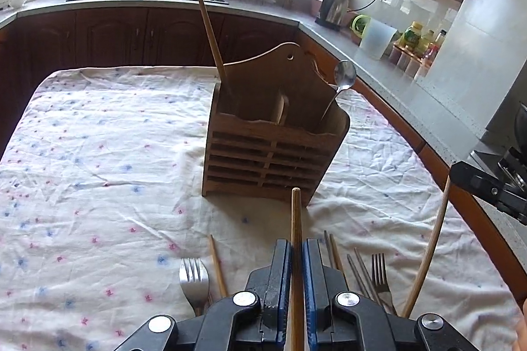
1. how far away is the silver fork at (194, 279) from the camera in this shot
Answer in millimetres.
235 mm
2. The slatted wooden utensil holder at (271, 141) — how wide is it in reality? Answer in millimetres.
146 mm
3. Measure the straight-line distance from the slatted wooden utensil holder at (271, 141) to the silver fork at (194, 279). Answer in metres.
0.161 m
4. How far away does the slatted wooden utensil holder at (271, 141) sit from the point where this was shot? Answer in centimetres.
29.0 cm
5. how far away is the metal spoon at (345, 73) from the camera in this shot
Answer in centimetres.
31.0 cm
